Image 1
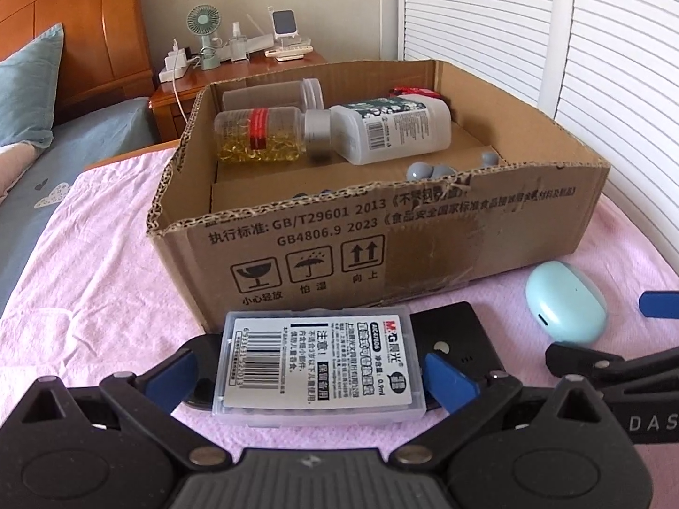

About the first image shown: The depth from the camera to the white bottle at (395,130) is 23.7 cm.
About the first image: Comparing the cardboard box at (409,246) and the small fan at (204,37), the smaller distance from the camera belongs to the cardboard box.
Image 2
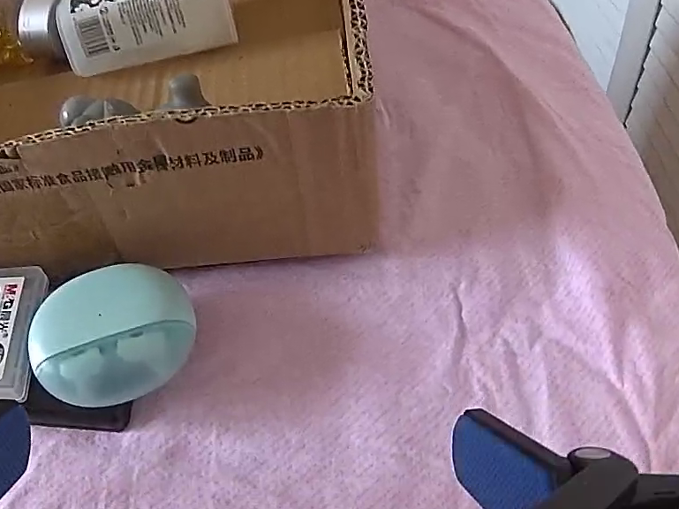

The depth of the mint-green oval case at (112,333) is 21.5 cm.
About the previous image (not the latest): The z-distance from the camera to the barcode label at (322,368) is 14.2 cm.
